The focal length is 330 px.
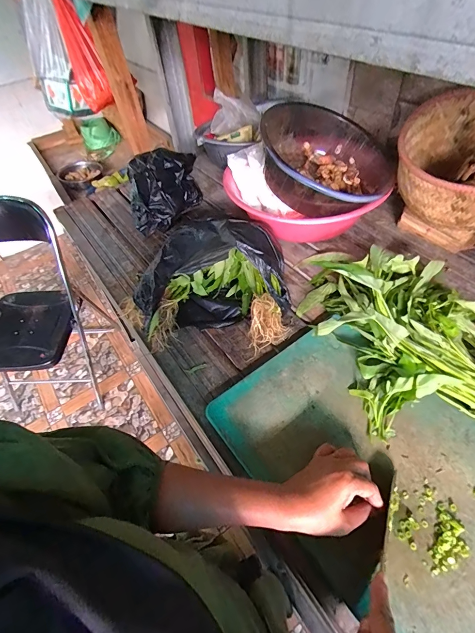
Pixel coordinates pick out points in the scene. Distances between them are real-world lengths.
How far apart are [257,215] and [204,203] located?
10.24 inches

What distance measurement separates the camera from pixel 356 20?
0.273 m

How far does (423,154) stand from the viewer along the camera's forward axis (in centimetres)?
72.7

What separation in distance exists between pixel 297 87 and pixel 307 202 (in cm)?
73.8

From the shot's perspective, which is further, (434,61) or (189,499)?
(189,499)

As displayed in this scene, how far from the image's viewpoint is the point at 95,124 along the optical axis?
202.7cm

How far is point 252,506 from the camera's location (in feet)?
1.228

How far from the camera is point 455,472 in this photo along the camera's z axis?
42.4cm

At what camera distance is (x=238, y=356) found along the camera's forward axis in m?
0.578

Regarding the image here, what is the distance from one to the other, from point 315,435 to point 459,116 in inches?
27.65

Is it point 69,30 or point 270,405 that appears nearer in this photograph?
point 270,405

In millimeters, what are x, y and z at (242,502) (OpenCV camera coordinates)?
(5, 211, 376)

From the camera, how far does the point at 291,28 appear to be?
12.92 inches

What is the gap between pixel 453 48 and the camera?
0.229m

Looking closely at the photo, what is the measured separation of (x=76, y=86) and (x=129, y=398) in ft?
4.107

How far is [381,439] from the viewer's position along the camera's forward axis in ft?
1.495

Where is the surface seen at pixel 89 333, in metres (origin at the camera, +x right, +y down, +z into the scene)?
(-0.796, 0.092, 1.782)

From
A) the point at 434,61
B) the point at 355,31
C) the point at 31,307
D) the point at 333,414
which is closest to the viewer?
the point at 434,61

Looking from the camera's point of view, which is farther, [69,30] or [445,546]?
[69,30]

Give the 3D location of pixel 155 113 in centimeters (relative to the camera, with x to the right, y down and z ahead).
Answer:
(-54.7, -136.2, 222.1)

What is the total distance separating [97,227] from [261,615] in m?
0.850

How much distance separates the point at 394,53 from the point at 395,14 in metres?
0.023

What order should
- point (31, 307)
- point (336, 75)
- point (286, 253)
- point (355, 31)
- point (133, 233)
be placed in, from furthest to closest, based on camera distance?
point (31, 307), point (336, 75), point (133, 233), point (286, 253), point (355, 31)
